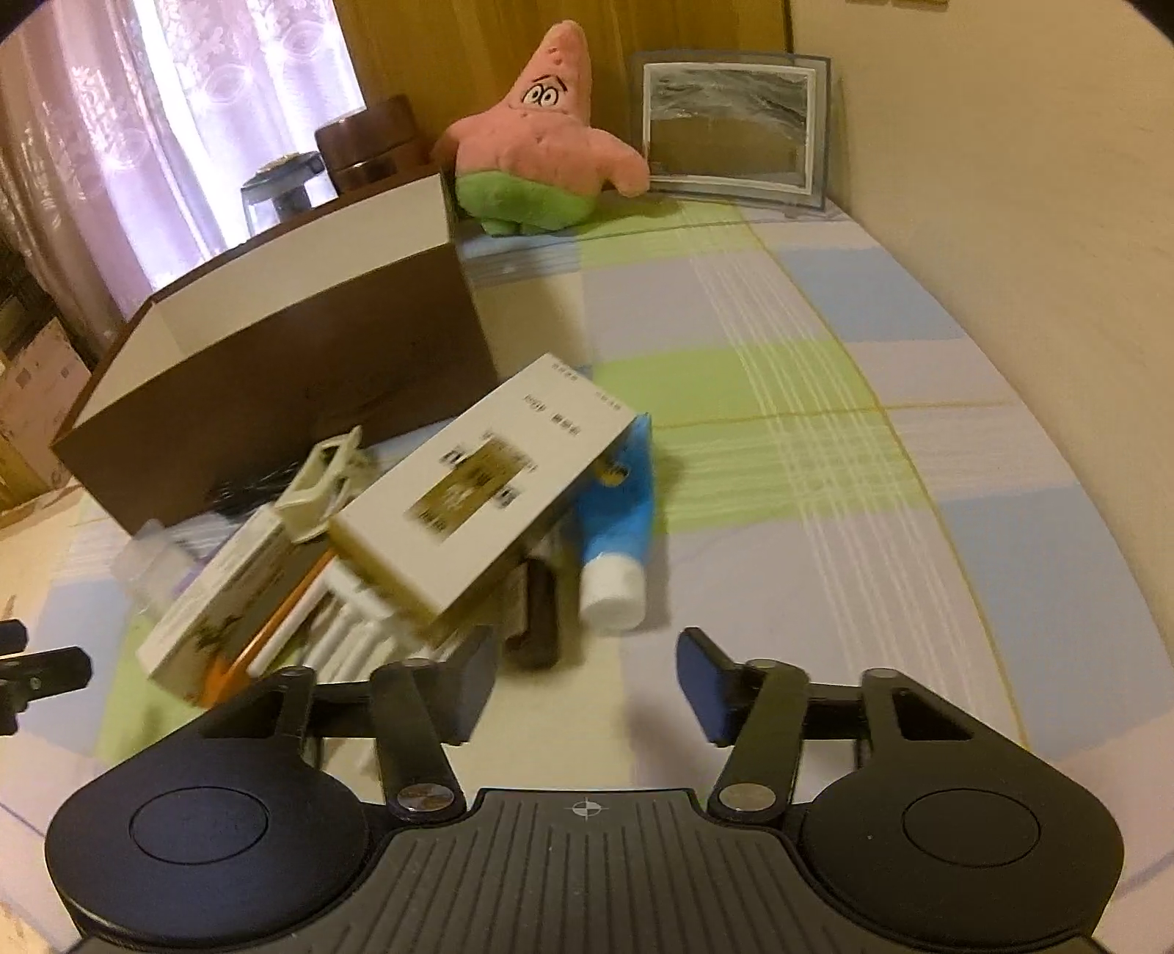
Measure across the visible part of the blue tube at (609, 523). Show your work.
Real size ≈ 3.5 cm
Edge pixels: (580, 523), (652, 523)
Size in pixels = 652 - 580 = 72 px
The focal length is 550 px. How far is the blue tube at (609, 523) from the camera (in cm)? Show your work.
Depth = focal length × real size / size in pixels = 550 × 3.5 / 72 = 26.7 cm
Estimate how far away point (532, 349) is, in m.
0.396
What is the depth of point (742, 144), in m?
0.469
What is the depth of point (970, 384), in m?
0.301
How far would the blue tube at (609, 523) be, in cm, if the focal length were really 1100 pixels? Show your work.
Depth = focal length × real size / size in pixels = 1100 × 3.5 / 72 = 53.5 cm
